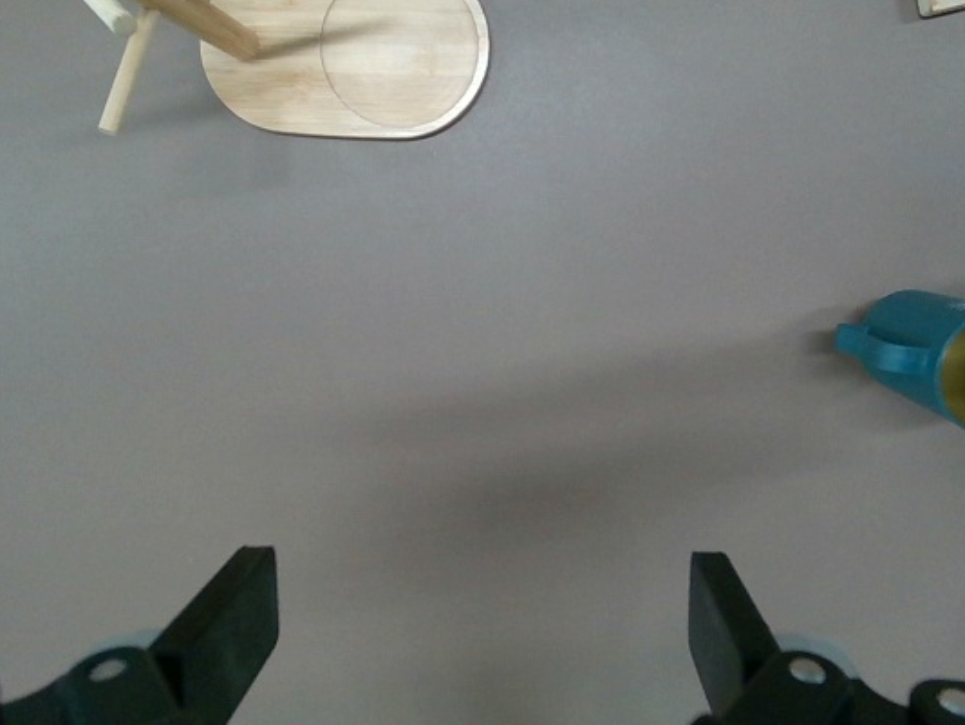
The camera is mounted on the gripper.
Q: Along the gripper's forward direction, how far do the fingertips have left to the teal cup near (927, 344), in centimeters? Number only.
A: 29.8
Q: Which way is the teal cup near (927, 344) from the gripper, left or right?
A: right
